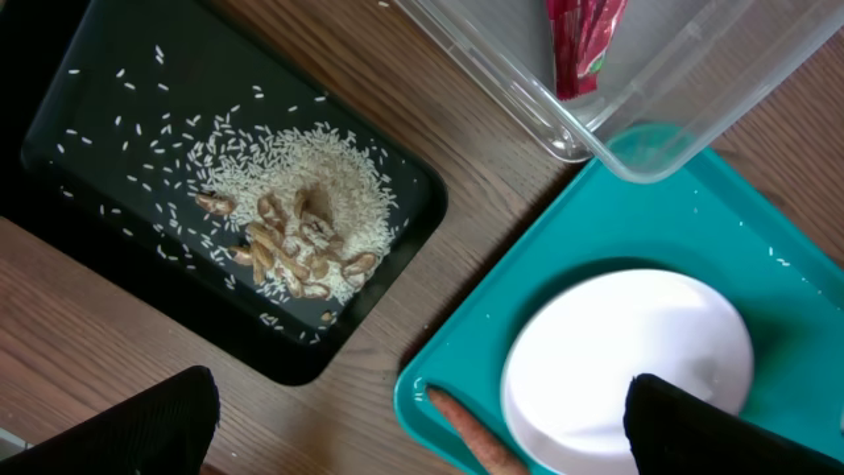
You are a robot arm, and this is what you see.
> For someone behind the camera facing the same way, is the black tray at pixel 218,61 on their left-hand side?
yes
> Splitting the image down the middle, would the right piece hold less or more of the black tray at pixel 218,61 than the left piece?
less
